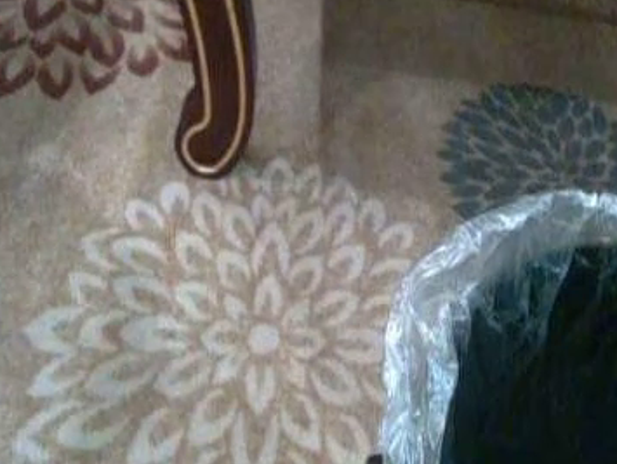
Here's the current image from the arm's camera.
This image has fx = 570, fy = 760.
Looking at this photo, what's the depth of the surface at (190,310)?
Depth: 23.6 inches.
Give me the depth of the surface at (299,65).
About 33.9 inches.
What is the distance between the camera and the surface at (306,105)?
31.8 inches from the camera.
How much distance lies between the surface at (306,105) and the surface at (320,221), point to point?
About 7.0 inches apart.
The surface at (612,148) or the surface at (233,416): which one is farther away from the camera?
The surface at (612,148), it's more distant.
